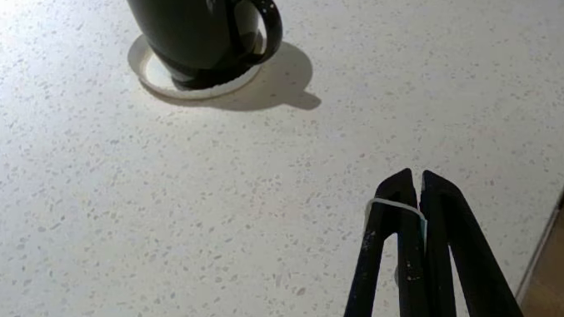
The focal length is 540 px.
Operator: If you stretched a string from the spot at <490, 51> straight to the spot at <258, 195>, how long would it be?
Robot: The estimated distance from the spot at <258, 195> to the spot at <490, 51> is 9in.
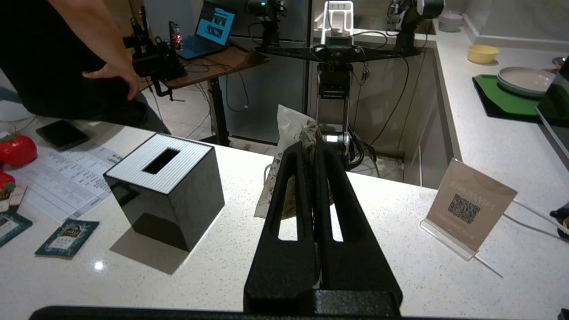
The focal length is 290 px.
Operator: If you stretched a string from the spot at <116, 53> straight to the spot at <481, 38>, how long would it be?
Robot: The estimated distance from the spot at <481, 38> to the spot at <116, 53> is 60in.
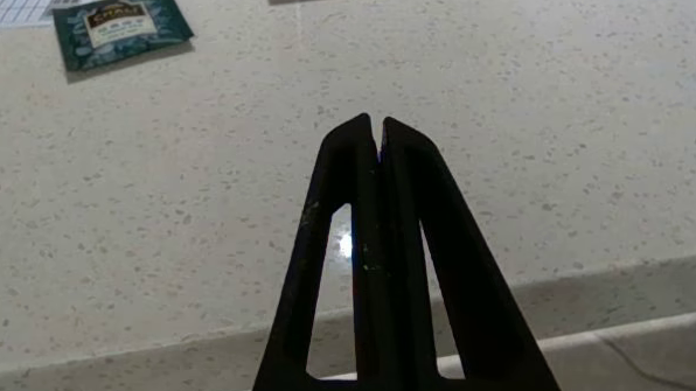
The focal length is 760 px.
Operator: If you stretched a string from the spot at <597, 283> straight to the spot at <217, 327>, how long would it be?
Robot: The estimated distance from the spot at <217, 327> to the spot at <597, 283> is 6in.
